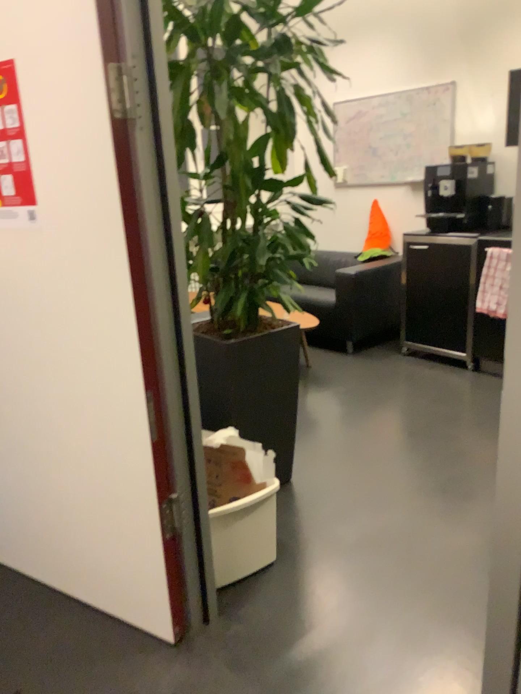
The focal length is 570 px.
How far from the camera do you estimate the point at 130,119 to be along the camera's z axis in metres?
1.37

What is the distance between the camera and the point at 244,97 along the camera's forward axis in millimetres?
2102

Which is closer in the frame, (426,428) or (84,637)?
(84,637)

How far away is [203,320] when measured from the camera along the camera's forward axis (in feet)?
7.43

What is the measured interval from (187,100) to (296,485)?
5.44 feet

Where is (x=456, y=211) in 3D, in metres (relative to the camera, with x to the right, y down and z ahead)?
(1.36, -0.88, 3.94)

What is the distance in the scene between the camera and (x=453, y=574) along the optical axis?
1.96m

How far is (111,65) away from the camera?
132cm

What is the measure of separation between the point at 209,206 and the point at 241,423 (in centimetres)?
89

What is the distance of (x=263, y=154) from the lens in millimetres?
2375

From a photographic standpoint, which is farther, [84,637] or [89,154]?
[84,637]

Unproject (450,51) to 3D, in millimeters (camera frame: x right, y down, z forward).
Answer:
(1375, -2073, 4105)

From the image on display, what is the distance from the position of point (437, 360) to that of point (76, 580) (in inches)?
116

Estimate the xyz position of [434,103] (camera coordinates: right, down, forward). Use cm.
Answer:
(131, -177, 428)

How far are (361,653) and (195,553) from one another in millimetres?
560

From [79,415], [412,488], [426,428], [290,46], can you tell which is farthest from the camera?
[426,428]

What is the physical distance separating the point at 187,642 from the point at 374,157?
13.3ft

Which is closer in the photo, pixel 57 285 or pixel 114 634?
pixel 57 285

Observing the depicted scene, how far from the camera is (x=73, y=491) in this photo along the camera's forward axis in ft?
5.92

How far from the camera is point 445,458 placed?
274 cm

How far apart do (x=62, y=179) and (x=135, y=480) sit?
84 centimetres

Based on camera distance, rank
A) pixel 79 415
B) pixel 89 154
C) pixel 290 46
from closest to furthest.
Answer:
1. pixel 89 154
2. pixel 79 415
3. pixel 290 46

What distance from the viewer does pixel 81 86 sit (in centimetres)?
134
